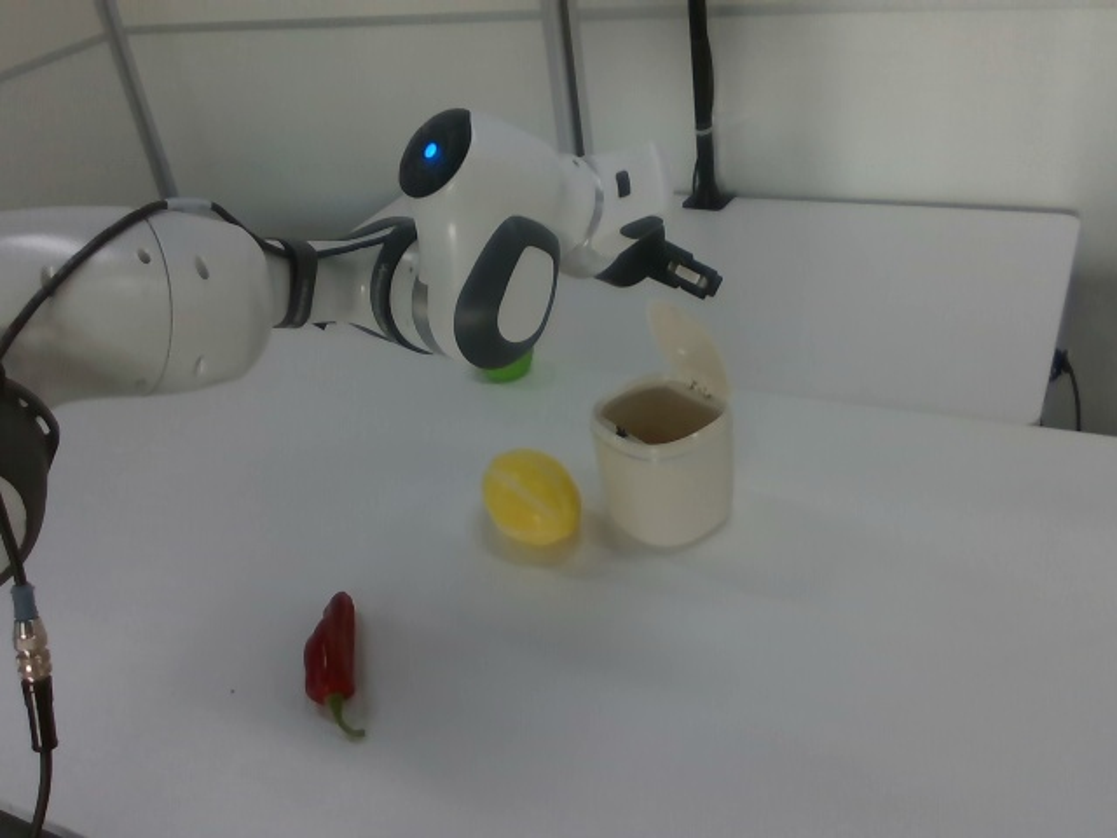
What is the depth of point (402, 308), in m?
0.78
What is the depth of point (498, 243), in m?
0.74
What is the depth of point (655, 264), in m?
0.88
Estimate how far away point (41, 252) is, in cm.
54.0
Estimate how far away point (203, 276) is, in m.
0.58
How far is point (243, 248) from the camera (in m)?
0.61
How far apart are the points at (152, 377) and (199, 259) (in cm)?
7.1
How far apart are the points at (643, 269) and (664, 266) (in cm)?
2.2
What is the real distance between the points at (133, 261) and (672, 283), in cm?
49.8
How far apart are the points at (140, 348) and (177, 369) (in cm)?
2.5
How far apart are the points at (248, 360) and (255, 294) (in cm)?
4.1
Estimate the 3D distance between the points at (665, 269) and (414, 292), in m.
0.23
